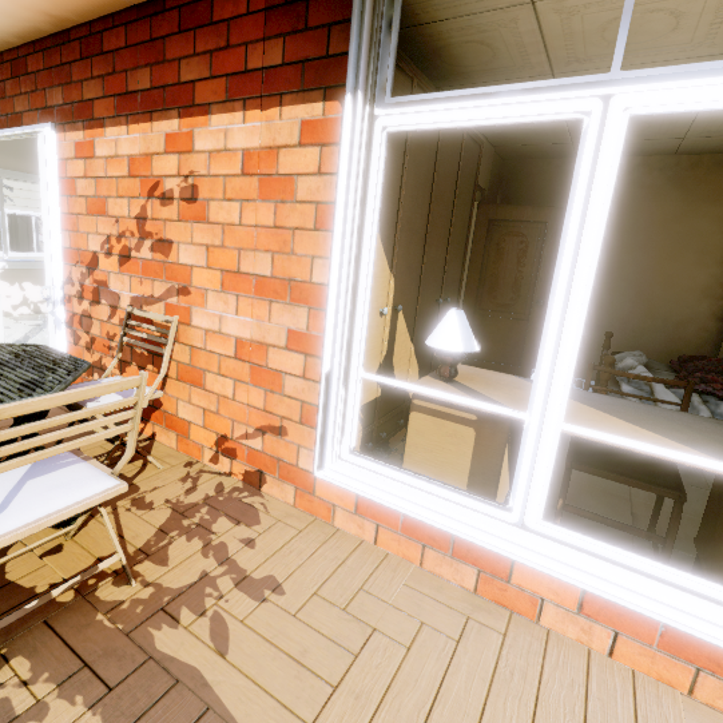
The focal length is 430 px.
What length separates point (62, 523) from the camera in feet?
6.48

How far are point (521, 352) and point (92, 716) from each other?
16.9 feet

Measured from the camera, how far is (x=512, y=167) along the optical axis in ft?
19.2

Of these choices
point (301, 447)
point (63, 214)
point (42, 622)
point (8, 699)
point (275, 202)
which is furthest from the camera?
point (63, 214)

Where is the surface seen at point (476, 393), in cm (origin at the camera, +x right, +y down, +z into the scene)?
(55, 15, 211)

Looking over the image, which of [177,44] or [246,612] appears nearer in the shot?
[246,612]

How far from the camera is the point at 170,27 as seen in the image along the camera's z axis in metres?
2.24

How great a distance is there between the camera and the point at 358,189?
6.16 feet

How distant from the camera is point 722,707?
1.59 meters

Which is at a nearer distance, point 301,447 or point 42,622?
point 42,622

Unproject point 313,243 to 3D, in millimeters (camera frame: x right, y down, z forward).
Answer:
(-239, -574, 2042)

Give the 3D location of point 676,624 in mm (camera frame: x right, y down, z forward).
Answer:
(1078, 901, 1586)

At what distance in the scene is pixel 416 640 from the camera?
169 cm

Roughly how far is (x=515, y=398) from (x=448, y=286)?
173cm

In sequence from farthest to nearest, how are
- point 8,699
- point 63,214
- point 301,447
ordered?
point 63,214 > point 301,447 > point 8,699

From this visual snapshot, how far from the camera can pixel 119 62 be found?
97.6 inches

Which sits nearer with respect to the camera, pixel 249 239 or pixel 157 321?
pixel 249 239

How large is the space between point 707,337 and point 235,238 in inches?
220

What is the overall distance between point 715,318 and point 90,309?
6.46 metres

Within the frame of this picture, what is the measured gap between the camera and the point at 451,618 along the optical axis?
5.96 ft

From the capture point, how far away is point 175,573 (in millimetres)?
1836

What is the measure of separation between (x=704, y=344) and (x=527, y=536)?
490 cm

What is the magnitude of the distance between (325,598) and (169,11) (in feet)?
10.1
